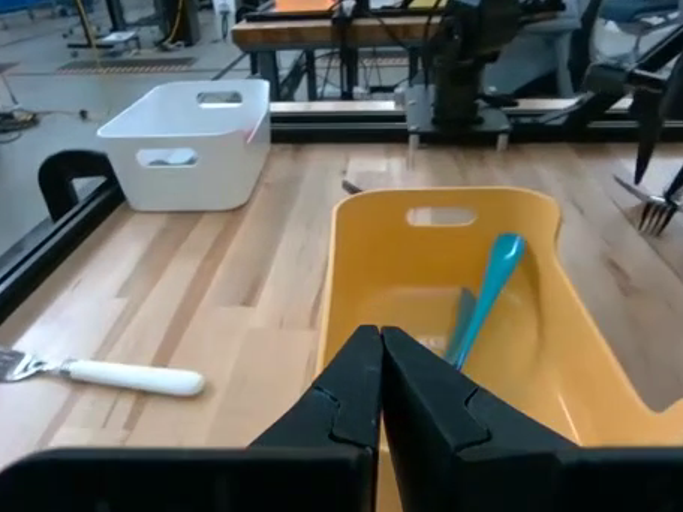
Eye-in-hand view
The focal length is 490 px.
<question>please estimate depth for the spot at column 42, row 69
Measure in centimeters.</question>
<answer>The spot at column 42, row 69 sits about 468.8 cm away.</answer>
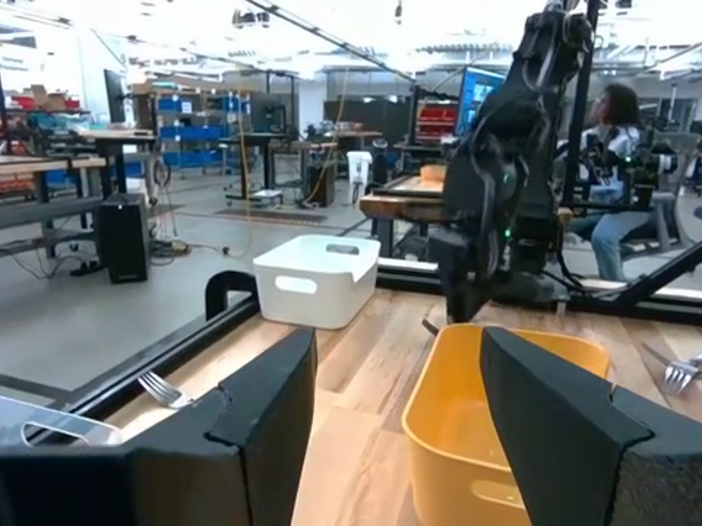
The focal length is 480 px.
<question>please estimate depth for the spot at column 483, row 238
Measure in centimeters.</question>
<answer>The spot at column 483, row 238 sits about 48.9 cm away.</answer>
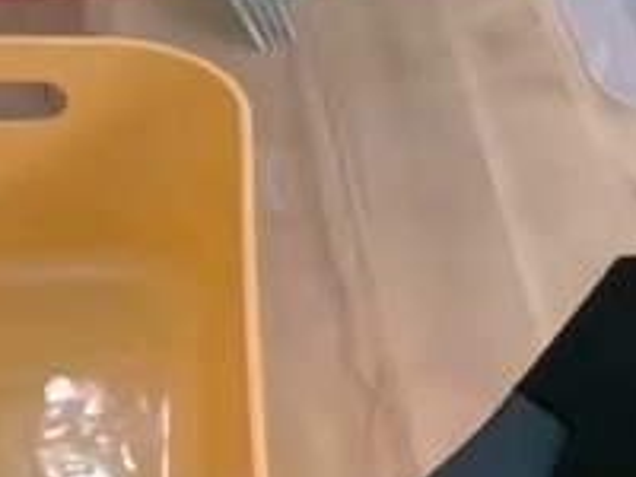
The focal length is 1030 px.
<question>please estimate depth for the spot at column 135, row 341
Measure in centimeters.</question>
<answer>The spot at column 135, row 341 sits about 32.9 cm away.</answer>
